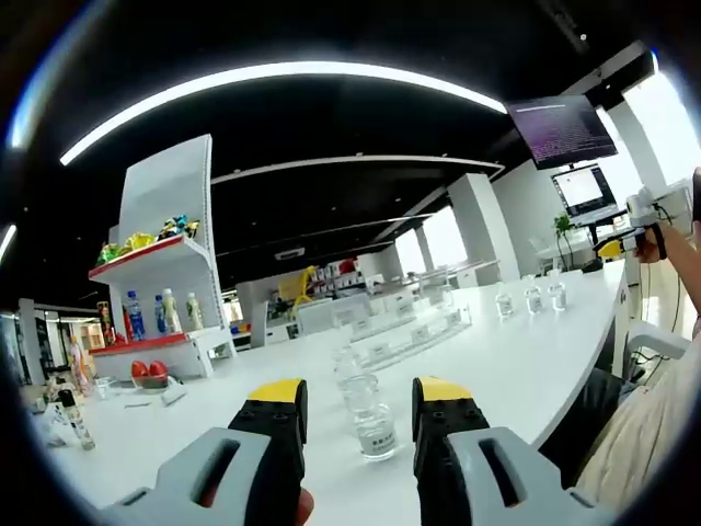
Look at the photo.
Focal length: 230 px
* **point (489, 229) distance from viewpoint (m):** 3.92
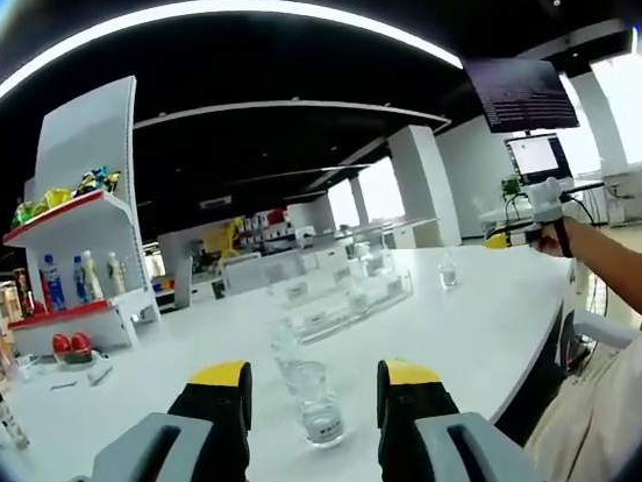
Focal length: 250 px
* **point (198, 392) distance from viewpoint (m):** 0.07
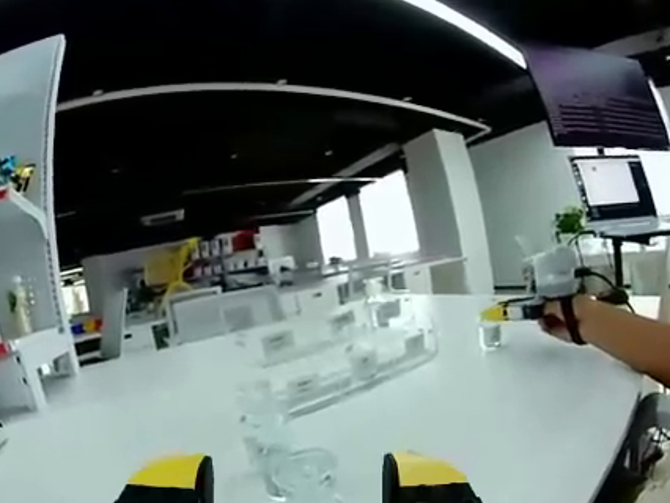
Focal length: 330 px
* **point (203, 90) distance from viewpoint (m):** 2.61
